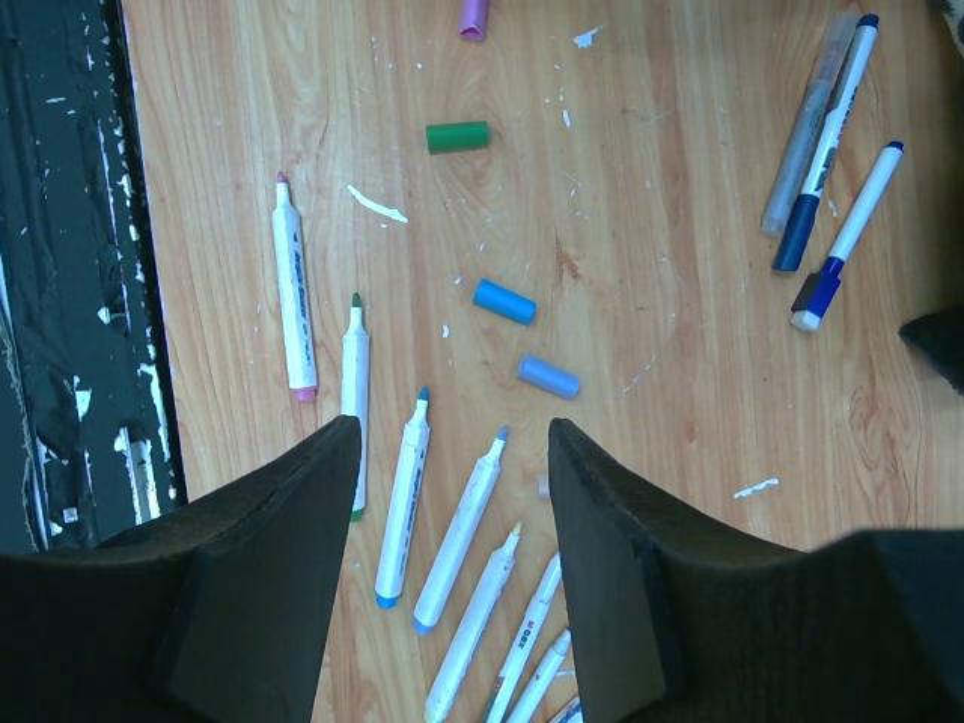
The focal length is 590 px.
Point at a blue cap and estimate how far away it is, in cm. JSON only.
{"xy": [503, 302], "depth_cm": 29.0}
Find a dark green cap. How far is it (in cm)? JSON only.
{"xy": [454, 136], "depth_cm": 28.6}
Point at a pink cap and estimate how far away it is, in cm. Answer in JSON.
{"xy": [473, 26], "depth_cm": 28.3}
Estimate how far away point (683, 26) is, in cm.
30.3
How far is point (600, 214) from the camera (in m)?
0.303
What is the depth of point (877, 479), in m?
0.321
